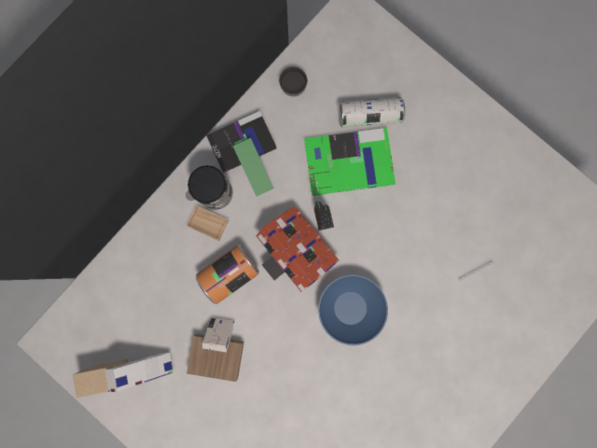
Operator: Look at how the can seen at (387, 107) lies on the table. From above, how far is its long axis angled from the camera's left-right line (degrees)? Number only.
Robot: 4
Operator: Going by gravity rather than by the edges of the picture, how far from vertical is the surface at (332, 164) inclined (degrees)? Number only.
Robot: 90
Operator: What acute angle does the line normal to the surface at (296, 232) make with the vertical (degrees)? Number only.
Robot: 36
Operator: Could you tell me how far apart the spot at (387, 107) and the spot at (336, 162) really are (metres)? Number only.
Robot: 0.15
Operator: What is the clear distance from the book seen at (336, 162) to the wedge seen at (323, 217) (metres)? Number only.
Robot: 0.03
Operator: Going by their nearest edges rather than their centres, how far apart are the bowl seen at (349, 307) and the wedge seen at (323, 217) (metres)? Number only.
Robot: 0.10
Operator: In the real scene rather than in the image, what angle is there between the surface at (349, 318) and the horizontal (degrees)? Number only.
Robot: 1
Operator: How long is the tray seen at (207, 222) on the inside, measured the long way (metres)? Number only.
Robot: 0.07
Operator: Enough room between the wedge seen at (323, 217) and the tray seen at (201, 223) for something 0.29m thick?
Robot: No
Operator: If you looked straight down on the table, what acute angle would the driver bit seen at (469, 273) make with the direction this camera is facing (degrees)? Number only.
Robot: 63
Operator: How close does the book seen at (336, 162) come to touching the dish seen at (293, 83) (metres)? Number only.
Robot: 0.09
